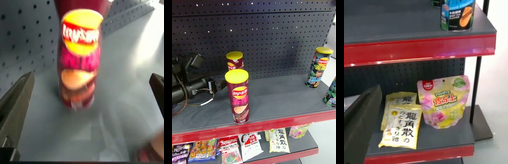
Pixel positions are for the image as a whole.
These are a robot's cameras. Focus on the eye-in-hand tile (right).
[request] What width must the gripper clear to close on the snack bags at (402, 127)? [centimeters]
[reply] 12.0 centimeters
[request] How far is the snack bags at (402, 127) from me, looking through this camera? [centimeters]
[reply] 70.8 centimeters
